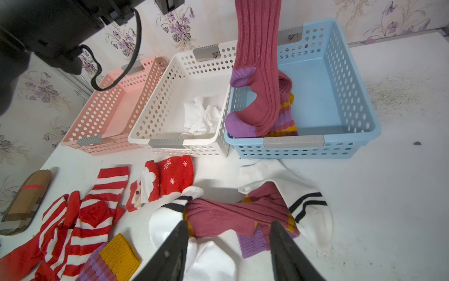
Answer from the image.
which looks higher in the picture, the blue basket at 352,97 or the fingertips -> The blue basket at 352,97
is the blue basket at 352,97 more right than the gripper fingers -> Yes
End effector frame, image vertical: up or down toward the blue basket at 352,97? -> Up
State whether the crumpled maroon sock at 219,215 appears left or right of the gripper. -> Left
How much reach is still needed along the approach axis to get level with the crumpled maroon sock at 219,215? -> 10.9 cm
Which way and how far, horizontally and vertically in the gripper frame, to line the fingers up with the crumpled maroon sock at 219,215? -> 1.2 cm left, then 12.3 cm down
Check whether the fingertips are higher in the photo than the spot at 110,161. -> No
